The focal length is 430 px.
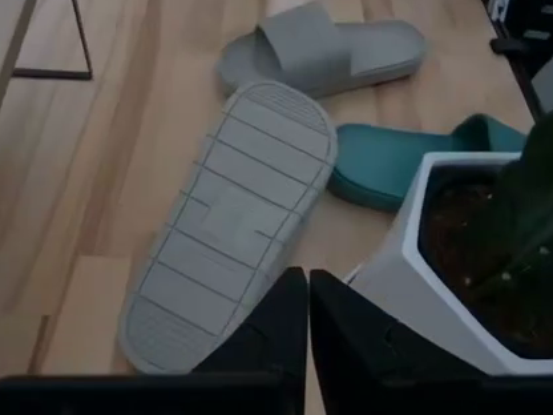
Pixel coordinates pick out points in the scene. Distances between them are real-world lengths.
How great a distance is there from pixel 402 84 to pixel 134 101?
12.18 inches

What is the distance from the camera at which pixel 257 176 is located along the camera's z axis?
0.33 metres

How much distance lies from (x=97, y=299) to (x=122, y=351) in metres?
0.06

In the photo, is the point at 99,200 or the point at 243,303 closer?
the point at 243,303

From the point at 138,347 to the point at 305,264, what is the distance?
0.15 metres

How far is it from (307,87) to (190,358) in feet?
0.97

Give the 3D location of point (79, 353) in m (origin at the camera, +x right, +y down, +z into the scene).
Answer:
(-0.139, 0.103, 0.296)

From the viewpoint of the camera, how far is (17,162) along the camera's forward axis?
1.225 feet

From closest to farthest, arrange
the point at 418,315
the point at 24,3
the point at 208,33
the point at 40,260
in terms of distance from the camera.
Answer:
the point at 418,315 < the point at 24,3 < the point at 40,260 < the point at 208,33

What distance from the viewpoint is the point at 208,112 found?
1.459ft

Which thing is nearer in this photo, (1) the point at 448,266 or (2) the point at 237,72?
(1) the point at 448,266

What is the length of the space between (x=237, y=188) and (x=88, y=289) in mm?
137

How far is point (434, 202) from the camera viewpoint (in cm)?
25.4

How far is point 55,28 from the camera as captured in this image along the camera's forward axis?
1.565ft

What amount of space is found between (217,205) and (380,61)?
286 mm

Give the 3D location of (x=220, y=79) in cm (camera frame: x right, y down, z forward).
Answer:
(-6.0, -13.4, 45.2)

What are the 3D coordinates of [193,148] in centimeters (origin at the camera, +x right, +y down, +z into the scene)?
(-8.1, -5.7, 41.6)

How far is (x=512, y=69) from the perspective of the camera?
58.0cm

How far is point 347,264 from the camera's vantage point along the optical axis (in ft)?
1.22

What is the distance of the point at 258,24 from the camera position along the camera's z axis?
466 mm

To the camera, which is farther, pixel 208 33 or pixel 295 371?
pixel 208 33

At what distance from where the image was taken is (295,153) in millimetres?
341

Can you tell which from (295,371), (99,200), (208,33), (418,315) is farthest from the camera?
(208,33)
